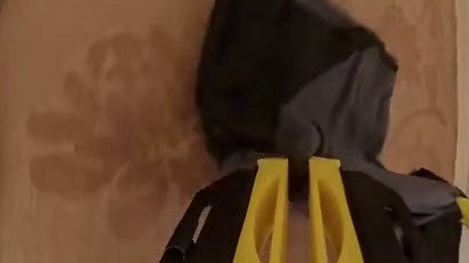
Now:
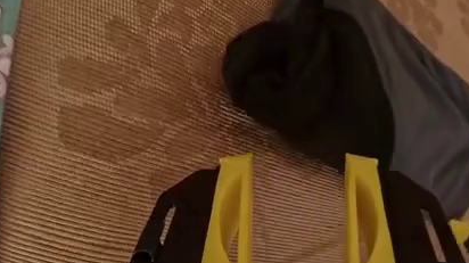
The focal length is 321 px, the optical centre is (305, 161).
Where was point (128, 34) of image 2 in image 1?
[81, 87]
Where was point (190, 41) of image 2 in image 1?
[134, 90]
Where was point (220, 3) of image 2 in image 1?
[157, 53]
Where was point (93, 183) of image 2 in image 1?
[63, 220]
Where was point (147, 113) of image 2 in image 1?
[102, 156]
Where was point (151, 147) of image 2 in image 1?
[108, 184]
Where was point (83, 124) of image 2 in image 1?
[50, 170]
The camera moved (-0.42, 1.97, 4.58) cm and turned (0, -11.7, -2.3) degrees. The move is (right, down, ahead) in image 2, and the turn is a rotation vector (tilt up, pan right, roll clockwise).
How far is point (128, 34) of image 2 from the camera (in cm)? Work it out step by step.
In image 1: (81, 87)
Lens distortion: too large to triangulate
Estimated depth ≈ 16.2 cm
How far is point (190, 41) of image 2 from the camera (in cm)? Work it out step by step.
In image 1: (134, 90)
Lens distortion: too large to triangulate
Estimated depth ≈ 18.7 cm
